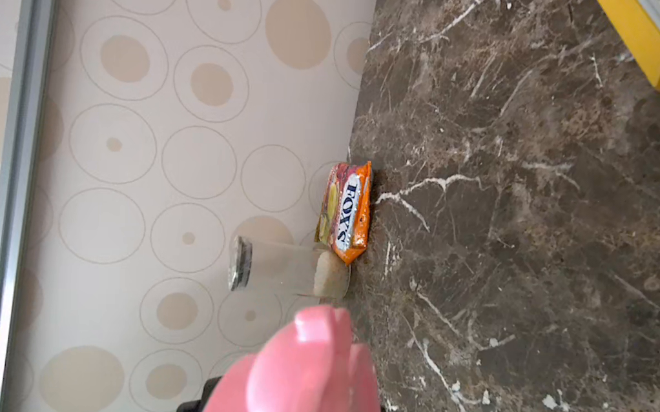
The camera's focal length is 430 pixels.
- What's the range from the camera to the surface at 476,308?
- 33.1cm.
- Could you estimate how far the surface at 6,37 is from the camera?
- 64.6cm.
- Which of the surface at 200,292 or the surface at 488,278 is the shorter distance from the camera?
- The surface at 488,278.
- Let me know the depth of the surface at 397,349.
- 44.6cm.
